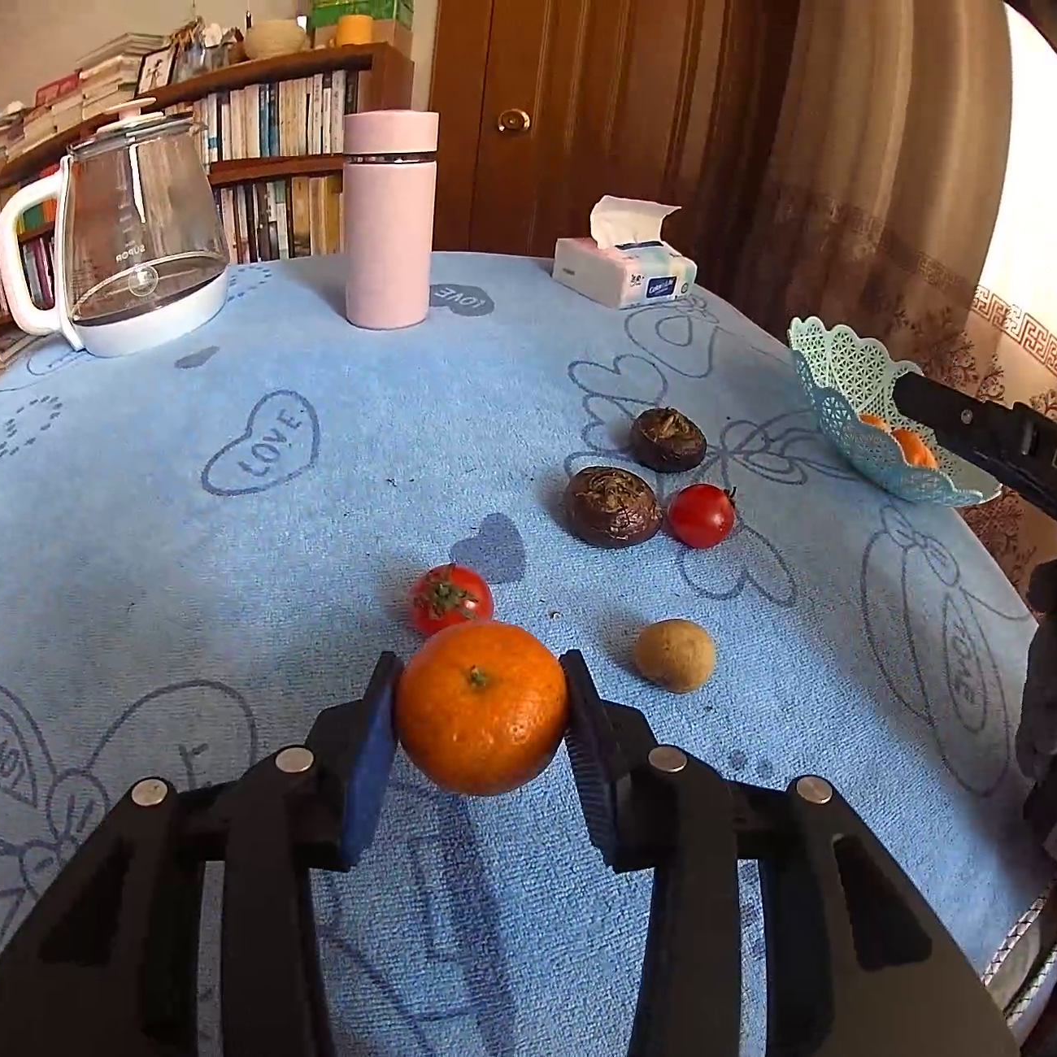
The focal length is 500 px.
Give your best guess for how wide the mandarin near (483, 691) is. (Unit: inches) 1.4 inches.
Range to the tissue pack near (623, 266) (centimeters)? 38.7 centimeters.
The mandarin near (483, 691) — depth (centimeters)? 9.4 centimeters.
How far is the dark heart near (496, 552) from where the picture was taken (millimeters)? 199 millimeters.
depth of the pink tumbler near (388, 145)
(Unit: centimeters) 24.1 centimeters.
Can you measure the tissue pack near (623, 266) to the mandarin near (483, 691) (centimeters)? 41.9 centimeters.
